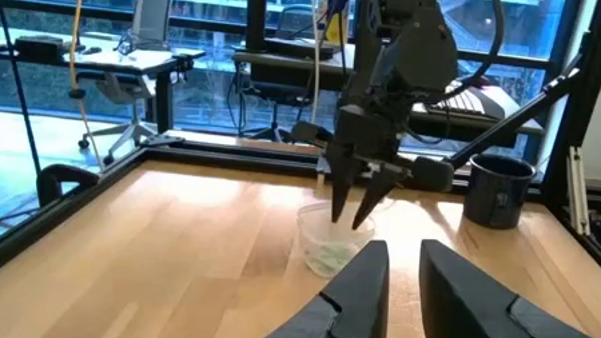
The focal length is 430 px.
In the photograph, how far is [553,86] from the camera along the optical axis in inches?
27.07

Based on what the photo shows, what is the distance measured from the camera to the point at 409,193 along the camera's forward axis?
0.747 meters

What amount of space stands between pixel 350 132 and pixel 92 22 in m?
3.233

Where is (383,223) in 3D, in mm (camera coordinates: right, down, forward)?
(125, 82, 634)

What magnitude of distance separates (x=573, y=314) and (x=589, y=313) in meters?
0.022

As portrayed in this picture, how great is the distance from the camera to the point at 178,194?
673 mm

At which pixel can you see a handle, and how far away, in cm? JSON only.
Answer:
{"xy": [501, 193], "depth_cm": 61.9}

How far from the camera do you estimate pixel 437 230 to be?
623 millimetres

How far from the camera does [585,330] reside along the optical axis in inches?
16.81

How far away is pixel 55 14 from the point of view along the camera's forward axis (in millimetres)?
3109

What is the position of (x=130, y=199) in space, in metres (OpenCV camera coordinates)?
(-0.241, 0.045, 0.648)

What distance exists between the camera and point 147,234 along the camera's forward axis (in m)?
0.564

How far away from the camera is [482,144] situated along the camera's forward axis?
29.54 inches

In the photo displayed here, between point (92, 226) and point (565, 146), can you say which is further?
point (565, 146)

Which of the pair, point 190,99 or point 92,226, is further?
point 190,99

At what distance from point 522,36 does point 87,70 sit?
2.777 metres

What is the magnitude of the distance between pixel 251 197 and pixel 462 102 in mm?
729

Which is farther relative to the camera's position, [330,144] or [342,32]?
[342,32]
